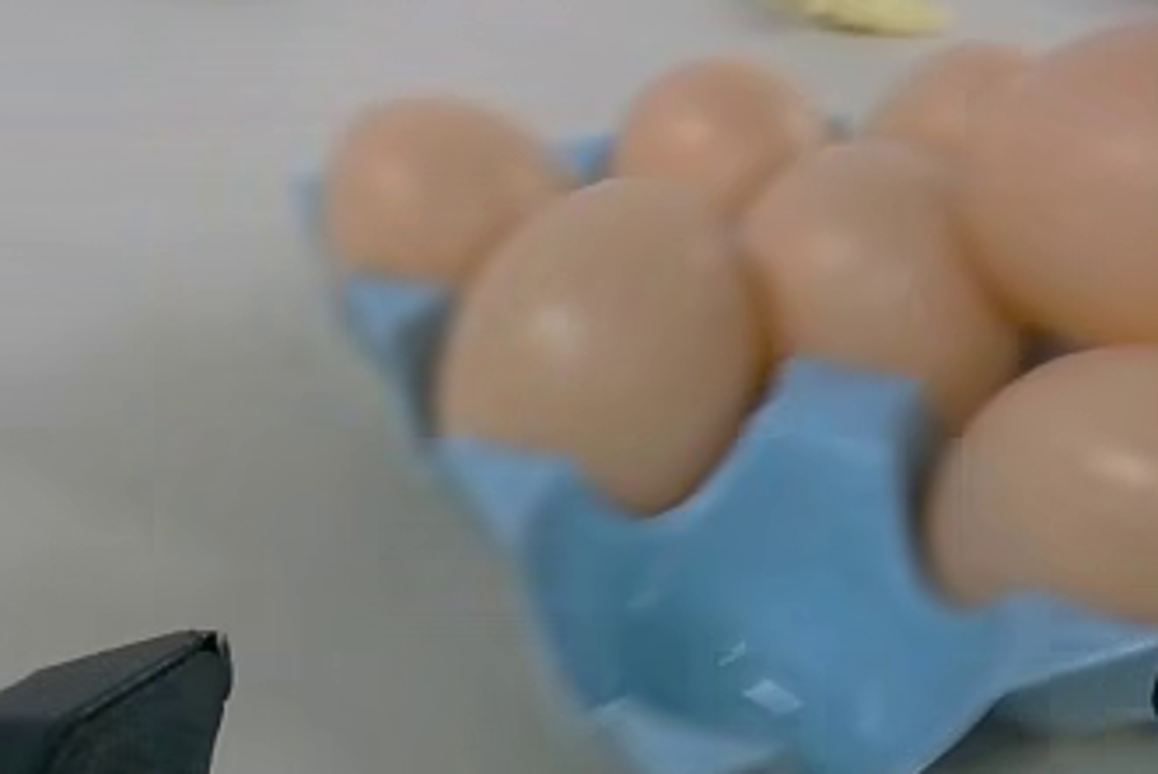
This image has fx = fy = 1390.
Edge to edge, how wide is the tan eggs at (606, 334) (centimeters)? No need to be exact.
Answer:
about 4 cm
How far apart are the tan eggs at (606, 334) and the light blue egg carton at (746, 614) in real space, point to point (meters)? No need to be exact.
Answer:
about 0.04 m
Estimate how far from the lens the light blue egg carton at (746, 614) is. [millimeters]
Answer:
about 163 mm
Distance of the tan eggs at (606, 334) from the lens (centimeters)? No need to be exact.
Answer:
about 17 cm
